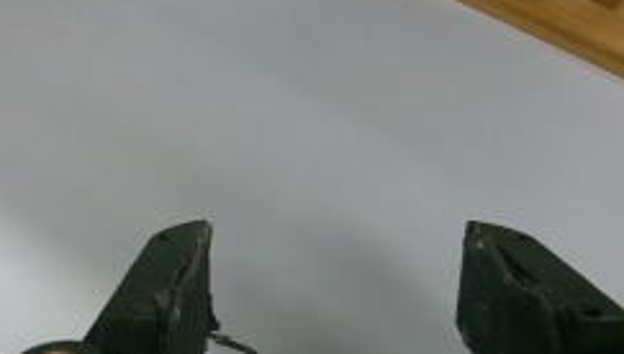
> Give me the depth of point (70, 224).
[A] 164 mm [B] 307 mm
[A] 164 mm
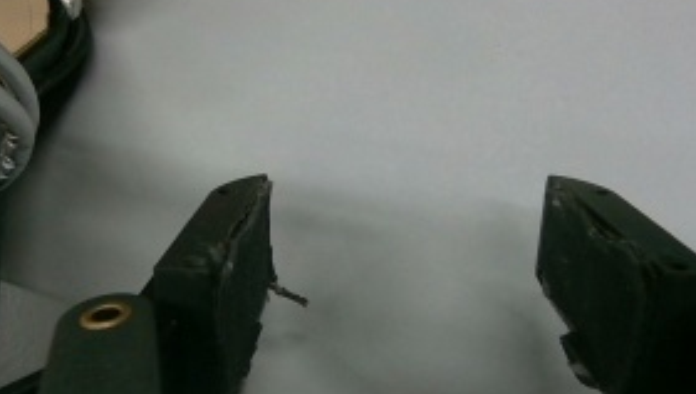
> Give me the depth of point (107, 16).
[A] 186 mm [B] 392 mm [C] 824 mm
[A] 186 mm
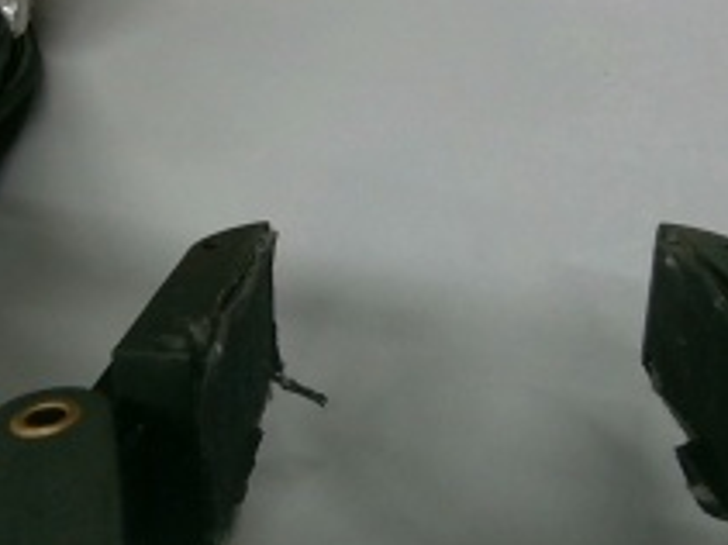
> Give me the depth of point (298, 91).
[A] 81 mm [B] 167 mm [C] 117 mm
[B] 167 mm
